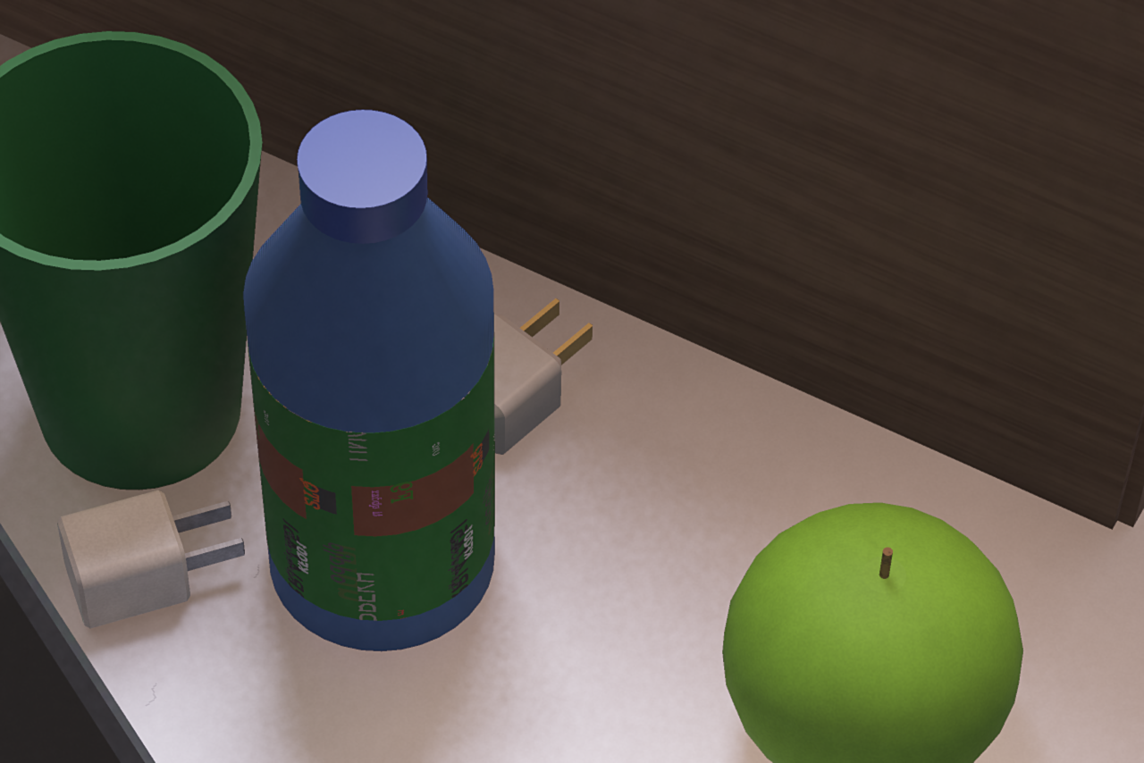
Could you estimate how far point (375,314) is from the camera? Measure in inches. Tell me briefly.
32.0 in, roughly.
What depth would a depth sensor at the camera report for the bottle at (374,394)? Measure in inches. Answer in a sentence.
I'd say 32.3 in.
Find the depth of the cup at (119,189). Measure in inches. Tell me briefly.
Roughly 36.7 in from the viewpoint.
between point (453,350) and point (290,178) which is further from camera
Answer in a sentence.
It's point (290,178).
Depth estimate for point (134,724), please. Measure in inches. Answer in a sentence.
I'd say 35.3 in.
